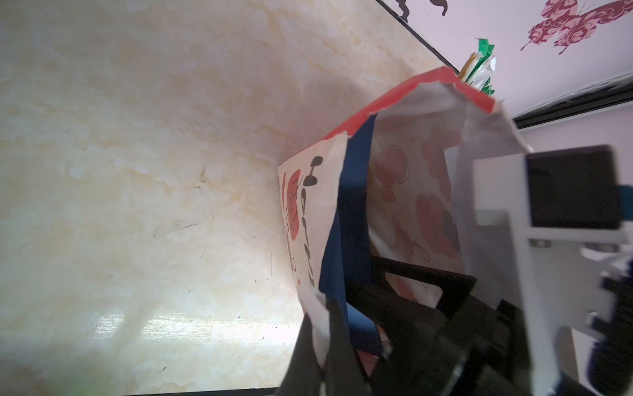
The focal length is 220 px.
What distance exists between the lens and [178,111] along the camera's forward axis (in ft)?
0.956

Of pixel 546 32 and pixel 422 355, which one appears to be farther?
pixel 546 32

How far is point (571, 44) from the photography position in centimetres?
54.0

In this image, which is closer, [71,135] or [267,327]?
[71,135]

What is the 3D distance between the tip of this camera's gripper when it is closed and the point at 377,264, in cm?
11.3

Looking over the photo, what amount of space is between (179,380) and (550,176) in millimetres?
390

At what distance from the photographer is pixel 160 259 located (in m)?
0.270

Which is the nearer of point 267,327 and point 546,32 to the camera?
point 267,327

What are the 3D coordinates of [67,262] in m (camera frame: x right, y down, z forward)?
(-0.266, 0.072, 0.234)

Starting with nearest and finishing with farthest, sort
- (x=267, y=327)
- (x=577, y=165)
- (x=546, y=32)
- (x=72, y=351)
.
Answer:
(x=577, y=165)
(x=72, y=351)
(x=267, y=327)
(x=546, y=32)

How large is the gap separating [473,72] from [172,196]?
1.441 ft

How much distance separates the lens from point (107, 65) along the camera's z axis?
0.854 feet

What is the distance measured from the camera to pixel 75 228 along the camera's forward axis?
238mm

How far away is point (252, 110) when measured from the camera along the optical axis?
33.8cm

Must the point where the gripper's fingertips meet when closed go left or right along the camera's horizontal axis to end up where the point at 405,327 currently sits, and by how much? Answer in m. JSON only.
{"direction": "right", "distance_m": 0.036}

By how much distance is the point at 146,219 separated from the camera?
267 millimetres

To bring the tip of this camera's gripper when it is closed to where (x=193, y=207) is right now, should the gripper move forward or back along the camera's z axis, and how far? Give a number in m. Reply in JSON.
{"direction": "forward", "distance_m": 0.196}

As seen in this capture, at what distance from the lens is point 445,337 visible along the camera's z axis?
0.083m

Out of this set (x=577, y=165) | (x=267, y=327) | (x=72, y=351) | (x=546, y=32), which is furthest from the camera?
(x=546, y=32)

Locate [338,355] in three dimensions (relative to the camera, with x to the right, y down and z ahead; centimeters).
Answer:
(0.6, 4.6, 6.5)

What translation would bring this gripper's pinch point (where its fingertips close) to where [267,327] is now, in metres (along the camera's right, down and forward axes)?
(-0.076, 0.137, 0.227)

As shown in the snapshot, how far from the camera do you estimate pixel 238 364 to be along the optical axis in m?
0.302

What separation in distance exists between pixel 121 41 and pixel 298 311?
1.349 feet

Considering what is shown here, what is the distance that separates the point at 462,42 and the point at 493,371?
0.733m

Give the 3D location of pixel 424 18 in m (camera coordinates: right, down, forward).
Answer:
(0.261, -0.397, 0.547)

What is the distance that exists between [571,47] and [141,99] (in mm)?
921

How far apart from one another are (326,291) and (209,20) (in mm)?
382
